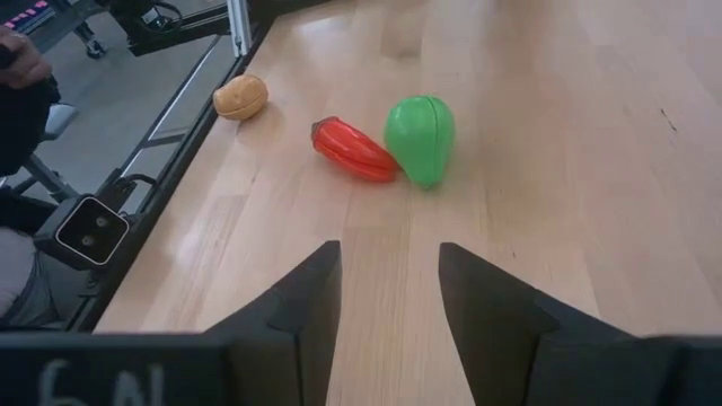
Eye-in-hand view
Camera distance of pixel <28, 21>? In millimeters, please. Leave out the unit.
=> 3279
Pixel <566, 130>: how much farther than pixel <684, 326>? In millimeters, please. Leave out the unit.
=> 90
Pixel <625, 222> — depth? In millimeters, please. Leave out the unit.
=> 200
By what amount is pixel <239, 271> deeper than pixel <537, 386>? In millimeters, please. Leave out the unit.
=> 201
